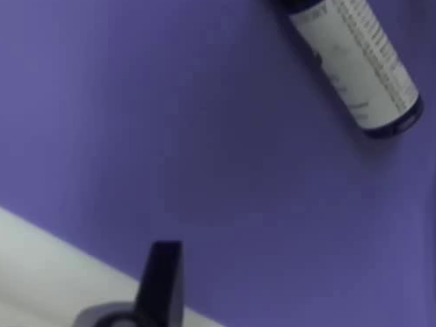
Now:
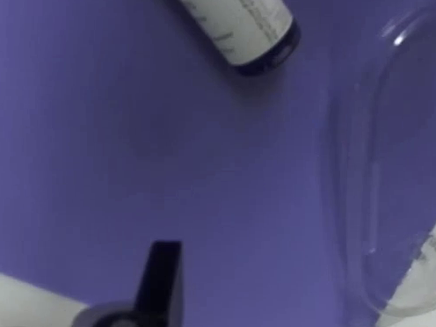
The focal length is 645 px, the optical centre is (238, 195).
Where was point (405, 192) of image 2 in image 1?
out of view
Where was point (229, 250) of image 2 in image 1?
[341, 287]
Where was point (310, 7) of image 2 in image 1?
[429, 83]
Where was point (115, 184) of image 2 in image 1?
[254, 220]
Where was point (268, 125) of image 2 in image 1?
[384, 180]
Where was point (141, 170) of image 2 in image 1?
[276, 210]
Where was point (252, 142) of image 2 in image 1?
[370, 194]
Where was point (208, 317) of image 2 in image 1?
out of view
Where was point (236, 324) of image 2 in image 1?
out of view
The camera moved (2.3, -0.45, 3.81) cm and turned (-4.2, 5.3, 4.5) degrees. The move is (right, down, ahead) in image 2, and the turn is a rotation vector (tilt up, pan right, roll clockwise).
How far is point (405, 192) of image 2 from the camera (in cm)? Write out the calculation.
Match in image 1: out of view, so can't triangulate
Estimated depth ≈ 26.4 cm
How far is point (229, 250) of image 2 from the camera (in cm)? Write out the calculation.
Match in image 1: (341, 287)
Lens distortion: small
Corrected for the turn = (341, 287) rotated by (4.2, -5.3, -4.5) degrees = (285, 233)
Shift in x = 285 − 229 = 56 px
Pixels from centre = 285 − 238 = 47 px
Depth = (focal length × move right − pixels from centre × move ahead) ÷ shift = (645 × 2.3 − 47 × 3.81) ÷ 56 = (1483.5 − 179.07) ÷ 56 = 1304.43 ÷ 56 = 23.3 cm
